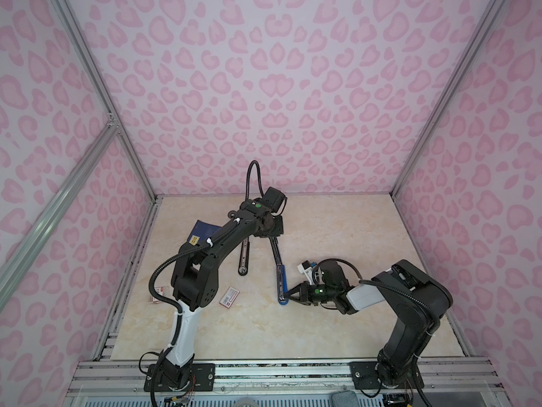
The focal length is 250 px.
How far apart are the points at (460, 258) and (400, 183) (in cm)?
43.8
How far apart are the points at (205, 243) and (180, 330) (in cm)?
21.8
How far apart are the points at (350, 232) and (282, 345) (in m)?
0.548
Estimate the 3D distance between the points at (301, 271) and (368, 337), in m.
0.297
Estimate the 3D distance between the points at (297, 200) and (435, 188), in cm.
56.0
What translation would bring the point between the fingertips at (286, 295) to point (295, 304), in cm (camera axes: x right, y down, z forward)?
3.1, 2.6, -1.4
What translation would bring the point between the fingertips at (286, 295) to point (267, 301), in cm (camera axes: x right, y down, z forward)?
-6.8, 1.9, -0.6
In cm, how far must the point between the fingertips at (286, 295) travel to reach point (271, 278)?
8.9
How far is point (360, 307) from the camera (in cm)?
68.5
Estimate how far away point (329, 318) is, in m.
0.860
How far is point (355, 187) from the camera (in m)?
1.239
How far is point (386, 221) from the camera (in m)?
1.136
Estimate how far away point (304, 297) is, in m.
0.813
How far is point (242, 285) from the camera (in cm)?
94.2
